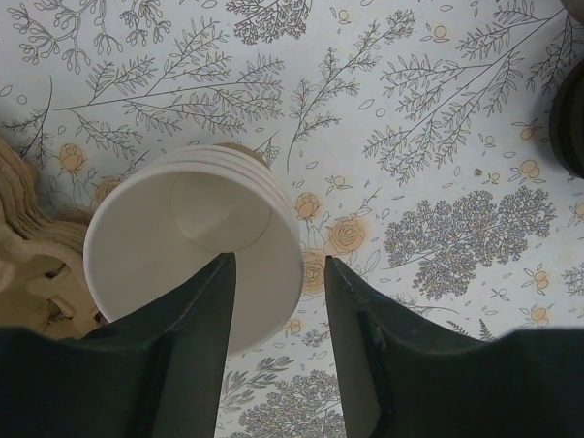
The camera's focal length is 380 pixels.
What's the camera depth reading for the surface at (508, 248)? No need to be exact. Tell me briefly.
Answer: Around 30 centimetres.
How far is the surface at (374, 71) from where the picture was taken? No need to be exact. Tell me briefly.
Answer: Around 25 centimetres.
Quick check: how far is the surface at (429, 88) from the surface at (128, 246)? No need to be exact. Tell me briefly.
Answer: 22 centimetres or so.
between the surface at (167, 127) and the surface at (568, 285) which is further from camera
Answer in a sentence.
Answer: The farther one is the surface at (568, 285).
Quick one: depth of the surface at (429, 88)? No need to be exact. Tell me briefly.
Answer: Roughly 26 centimetres from the viewpoint.
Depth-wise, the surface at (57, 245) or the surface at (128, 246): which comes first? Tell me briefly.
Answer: The surface at (128, 246), I think.
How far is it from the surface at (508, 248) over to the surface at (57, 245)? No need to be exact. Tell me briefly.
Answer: Roughly 32 centimetres in a straight line.
